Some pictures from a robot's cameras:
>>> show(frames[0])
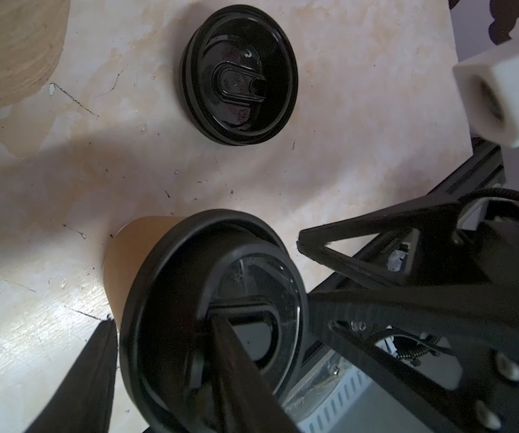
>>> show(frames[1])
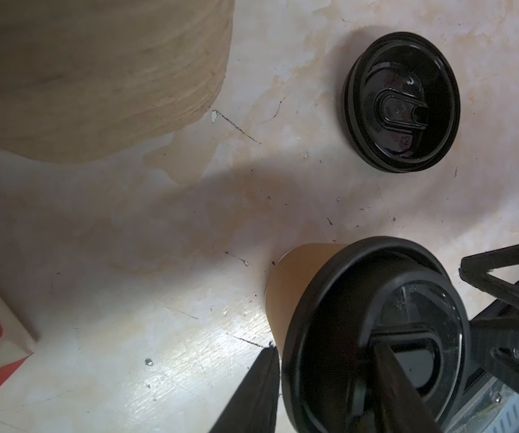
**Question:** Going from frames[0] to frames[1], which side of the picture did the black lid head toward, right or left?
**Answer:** right

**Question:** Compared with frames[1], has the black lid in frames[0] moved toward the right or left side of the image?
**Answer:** left

